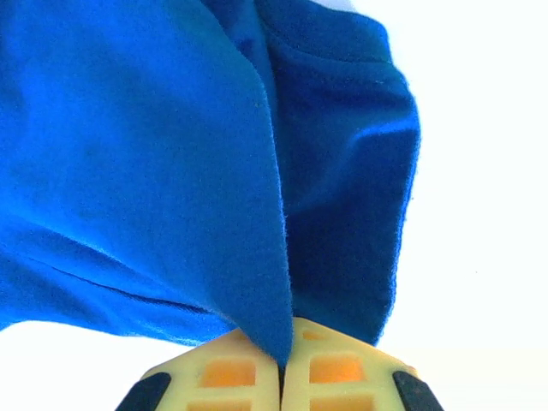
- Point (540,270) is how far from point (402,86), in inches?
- 3.6 inches.
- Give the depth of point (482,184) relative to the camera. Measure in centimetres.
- 13.0 centimetres.
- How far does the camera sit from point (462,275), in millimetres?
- 139 millimetres.
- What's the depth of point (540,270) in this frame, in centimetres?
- 13.3 centimetres.
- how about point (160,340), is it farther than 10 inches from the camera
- No.
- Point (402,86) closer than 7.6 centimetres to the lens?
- No.
